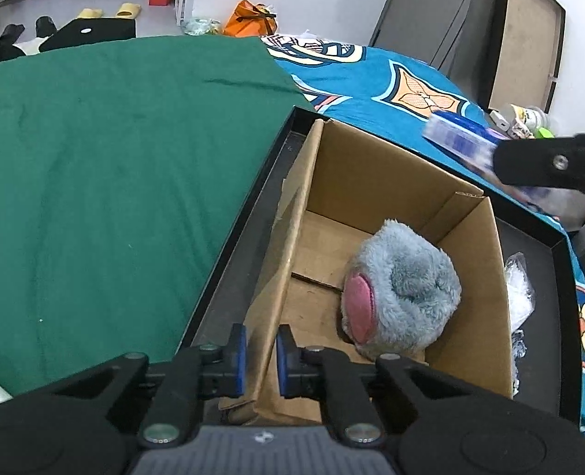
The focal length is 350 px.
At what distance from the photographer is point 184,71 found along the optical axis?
1.415ft

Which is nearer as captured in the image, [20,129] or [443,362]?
[443,362]

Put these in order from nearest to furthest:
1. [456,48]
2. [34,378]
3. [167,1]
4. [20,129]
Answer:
[34,378]
[20,129]
[456,48]
[167,1]

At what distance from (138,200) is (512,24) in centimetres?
92.1

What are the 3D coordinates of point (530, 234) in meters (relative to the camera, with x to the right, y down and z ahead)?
(0.332, -0.008, 0.395)

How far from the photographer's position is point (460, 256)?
10.23 inches

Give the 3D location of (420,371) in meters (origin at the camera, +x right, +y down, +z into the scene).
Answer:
(0.036, 0.036, 0.085)

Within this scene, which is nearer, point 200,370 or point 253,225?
point 200,370

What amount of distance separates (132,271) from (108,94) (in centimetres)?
27.0

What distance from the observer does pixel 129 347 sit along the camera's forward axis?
21.6 cm

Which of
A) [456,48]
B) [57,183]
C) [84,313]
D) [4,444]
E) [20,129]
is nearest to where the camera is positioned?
[4,444]

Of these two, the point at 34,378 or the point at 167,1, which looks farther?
the point at 167,1

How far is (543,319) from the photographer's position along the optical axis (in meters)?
0.33

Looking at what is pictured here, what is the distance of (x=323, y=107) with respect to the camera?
0.45 meters

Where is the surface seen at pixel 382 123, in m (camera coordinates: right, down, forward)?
(0.130, -0.162, 0.463)

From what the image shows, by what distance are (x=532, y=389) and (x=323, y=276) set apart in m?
0.27

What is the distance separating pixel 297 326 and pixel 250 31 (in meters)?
1.29

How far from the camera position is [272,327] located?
138mm

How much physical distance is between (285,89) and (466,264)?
34.0 cm

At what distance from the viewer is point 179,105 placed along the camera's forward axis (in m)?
0.39

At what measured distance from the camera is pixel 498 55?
0.63 m

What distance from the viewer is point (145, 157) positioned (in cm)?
32.4

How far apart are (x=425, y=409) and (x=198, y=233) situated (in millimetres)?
251
